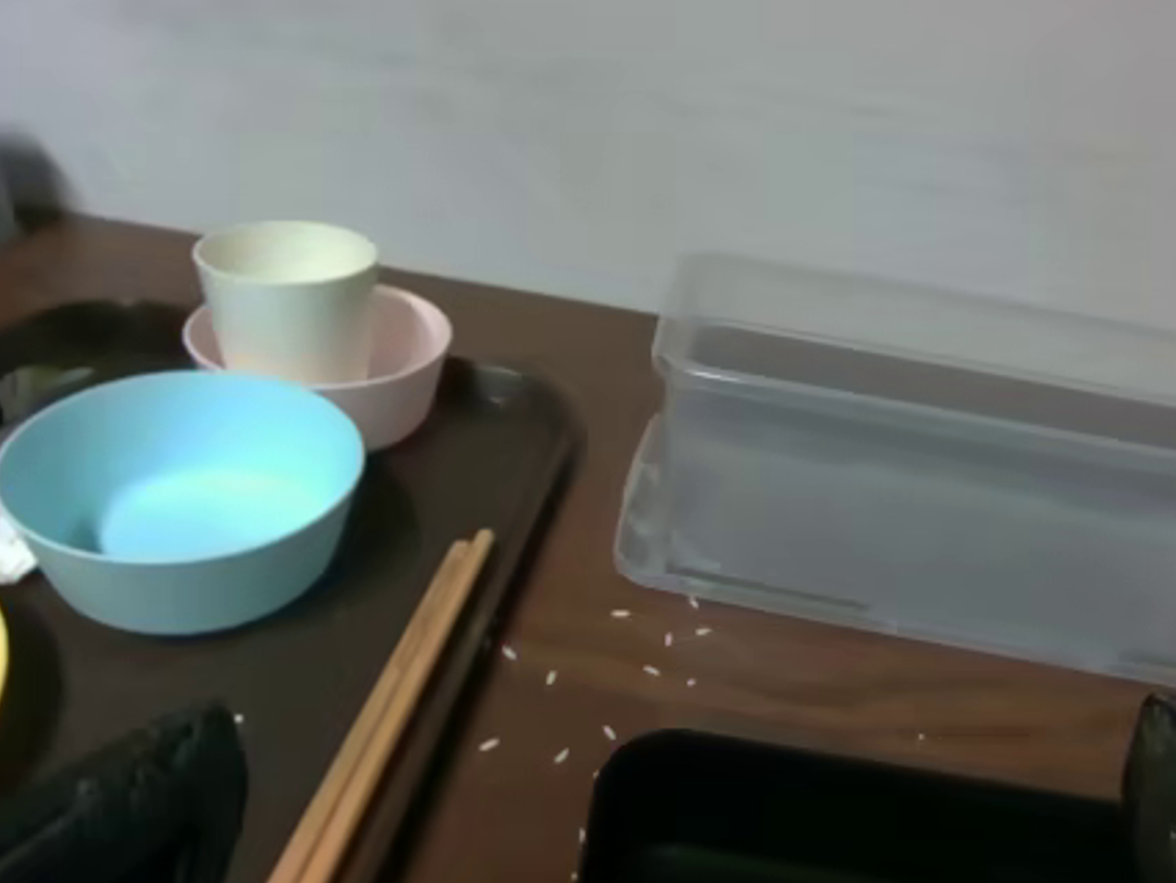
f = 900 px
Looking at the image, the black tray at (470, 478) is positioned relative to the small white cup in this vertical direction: down.
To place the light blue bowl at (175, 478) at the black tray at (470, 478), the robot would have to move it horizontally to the right in the image.
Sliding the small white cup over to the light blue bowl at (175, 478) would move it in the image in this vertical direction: down.
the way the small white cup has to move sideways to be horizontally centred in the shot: right.
